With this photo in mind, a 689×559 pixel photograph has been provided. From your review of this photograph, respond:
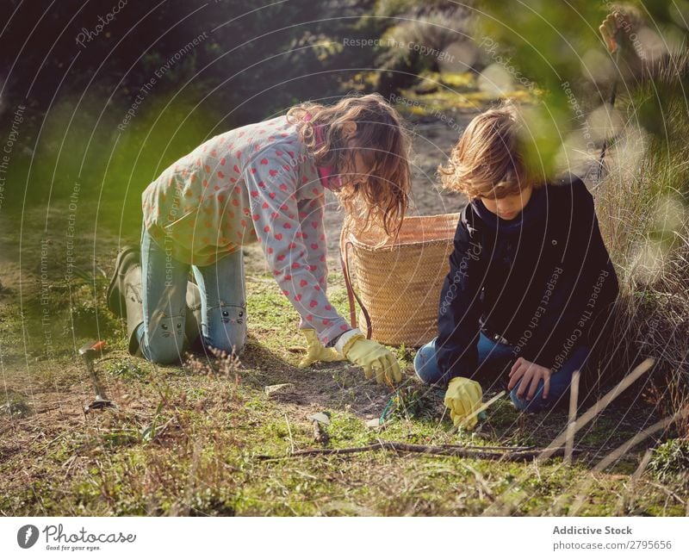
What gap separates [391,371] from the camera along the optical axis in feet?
8.59

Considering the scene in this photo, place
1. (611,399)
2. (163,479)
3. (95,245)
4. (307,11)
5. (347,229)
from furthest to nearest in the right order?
(307,11) → (95,245) → (347,229) → (611,399) → (163,479)

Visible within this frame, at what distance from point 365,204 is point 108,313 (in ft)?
5.02

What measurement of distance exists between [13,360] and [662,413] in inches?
102

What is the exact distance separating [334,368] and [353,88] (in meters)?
3.37

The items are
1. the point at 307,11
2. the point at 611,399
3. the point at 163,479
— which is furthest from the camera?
the point at 307,11

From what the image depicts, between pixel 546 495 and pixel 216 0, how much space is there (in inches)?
156

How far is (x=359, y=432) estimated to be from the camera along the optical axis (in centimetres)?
241

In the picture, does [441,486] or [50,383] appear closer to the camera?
[441,486]

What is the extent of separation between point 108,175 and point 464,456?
3.98 meters

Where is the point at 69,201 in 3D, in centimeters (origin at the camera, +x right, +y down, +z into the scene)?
(-196, -56, 511)

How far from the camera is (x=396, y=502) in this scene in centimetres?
193

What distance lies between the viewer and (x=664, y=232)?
8.16 feet

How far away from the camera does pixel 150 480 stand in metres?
2.00

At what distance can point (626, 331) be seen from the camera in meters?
2.53

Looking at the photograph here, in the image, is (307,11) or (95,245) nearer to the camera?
(95,245)

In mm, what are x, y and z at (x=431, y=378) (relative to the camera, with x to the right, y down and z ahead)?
(326, 374, 2703)

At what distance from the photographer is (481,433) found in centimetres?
234

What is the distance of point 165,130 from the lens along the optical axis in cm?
504

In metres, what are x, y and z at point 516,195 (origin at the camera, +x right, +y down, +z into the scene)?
(0.57, -0.28, 2.38)

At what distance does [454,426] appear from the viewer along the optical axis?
2.37 meters

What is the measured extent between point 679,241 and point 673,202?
14 centimetres

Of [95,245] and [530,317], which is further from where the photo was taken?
[95,245]
